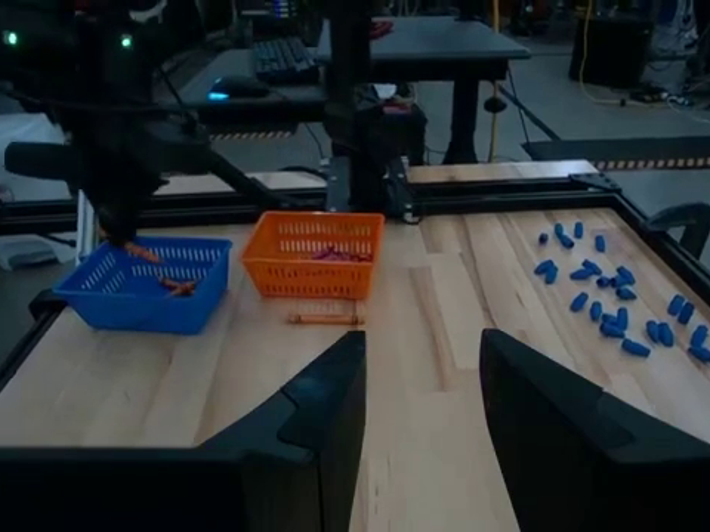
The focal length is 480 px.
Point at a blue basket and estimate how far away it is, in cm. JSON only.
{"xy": [123, 281], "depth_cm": 56.4}
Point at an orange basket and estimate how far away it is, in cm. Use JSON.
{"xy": [293, 235], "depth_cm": 60.1}
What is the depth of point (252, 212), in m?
0.69
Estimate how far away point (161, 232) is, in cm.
67.9
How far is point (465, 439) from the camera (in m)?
0.39
